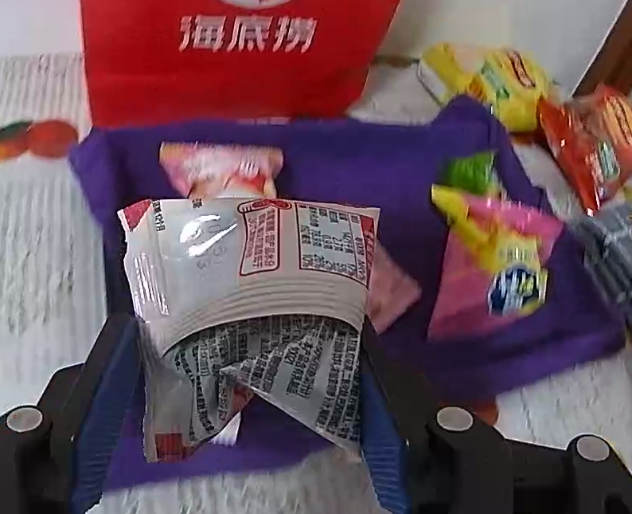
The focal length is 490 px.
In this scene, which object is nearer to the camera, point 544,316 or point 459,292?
point 459,292

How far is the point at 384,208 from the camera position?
1.173ft

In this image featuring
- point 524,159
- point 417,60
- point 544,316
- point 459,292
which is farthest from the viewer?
point 417,60

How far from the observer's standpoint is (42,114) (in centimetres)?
33.3

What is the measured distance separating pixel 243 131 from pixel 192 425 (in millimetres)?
254

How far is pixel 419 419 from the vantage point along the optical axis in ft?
0.27

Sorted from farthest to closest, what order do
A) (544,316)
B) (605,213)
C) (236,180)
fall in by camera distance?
(605,213) → (544,316) → (236,180)

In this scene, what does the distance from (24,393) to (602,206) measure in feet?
1.64

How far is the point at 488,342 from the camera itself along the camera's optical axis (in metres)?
0.32

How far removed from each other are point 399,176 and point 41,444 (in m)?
0.34

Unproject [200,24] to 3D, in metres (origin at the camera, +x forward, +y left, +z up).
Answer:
(0.286, 0.073, 0.151)

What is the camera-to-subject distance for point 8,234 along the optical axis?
0.27 metres

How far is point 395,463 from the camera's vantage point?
0.253ft

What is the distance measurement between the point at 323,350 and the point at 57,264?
226mm

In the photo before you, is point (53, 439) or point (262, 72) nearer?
point (53, 439)

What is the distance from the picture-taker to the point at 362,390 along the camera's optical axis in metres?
0.10

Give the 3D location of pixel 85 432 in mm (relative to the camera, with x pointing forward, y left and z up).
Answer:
(71, 37, -30)

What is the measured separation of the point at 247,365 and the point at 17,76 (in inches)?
15.34

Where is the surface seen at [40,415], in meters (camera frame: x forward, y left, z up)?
(0.071, 0.045, -0.029)

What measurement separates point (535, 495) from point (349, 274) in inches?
2.48

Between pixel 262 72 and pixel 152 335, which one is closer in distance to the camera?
pixel 152 335

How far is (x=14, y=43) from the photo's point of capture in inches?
13.82

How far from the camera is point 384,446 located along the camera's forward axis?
0.08 metres
